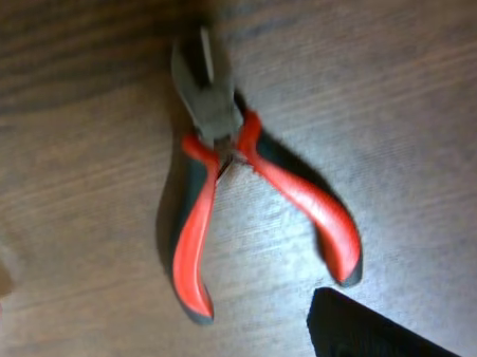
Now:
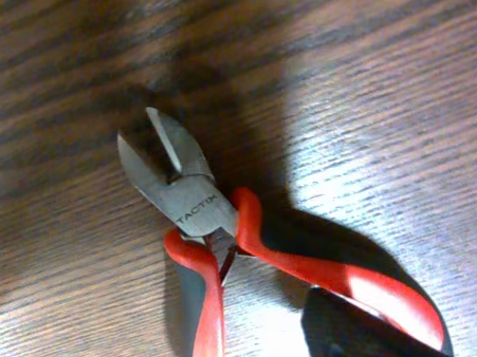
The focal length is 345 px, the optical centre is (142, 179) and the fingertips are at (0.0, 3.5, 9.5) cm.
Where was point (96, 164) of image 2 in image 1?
[133, 78]
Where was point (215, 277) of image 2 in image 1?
[215, 174]
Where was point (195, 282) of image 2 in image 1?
[199, 173]
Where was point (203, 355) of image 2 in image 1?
[188, 239]
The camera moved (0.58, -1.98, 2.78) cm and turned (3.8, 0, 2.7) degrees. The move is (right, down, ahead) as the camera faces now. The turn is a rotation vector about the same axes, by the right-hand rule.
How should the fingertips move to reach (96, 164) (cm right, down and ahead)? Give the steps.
Match in image 1: (133, 78)
Lens distortion: small
Corrected for the turn = (133, 78) rotated by (-3.8, 0, -2.7) degrees = (129, 103)
Shift in y = 103 - 164 = -61 px
Pixels from centre = 103 - 179 = -76 px
Depth = (focal length * move down - pixels from centre * move ahead) / shift = (345 * (-1.98) - (-76) * 2.78) / (-61) = (-683.1 - (-211.28)) / (-61) = -471.82 / (-61) = 7.7 cm
Right of the camera = (x - centre x) * depth / focal length = (96 - 142) * 7.7 / 345 = -1.0 cm
Down from the camera = (y - centre y) * depth / focal length = (164 - 179) * 7.7 / 345 = -0.3 cm
Offset = (right, down, depth) - fingertips = (-1.0, -0.3, 7.7) - (0.0, 3.5, 9.5) = (-1.0, -3.8, -1.8) cm
Is that point where the fingertips would close? no
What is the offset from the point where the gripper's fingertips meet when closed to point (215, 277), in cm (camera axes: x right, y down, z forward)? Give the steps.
Match in image 1: (215, 174)
Lens distortion: small
Corrected for the turn = (215, 174) rotated by (-3.8, 0, -2.7) degrees = (215, 193)
Shift in y = 193 - 277 = -84 px
Pixels from centre = 193 - 179 = 14 px
Depth = (focal length * move down - pixels from centre * move ahead) / shift = (345 * (-1.98) - 14 * 2.78) / (-84) = (-683.1 - 38.92) / (-84) = -722.02 / (-84) = 8.6 cm
Right of the camera = (x - centre x) * depth / focal length = (215 - 142) * 8.6 / 345 = 1.8 cm
Down from the camera = (y - centre y) * depth / focal length = (277 - 179) * 8.6 / 345 = 2.4 cm
Offset = (right, down, depth) - fingertips = (1.8, 2.4, 8.6) - (0.0, 3.5, 9.5) = (1.8, -1.1, -0.9) cm
Is that point where the fingertips would close? maybe
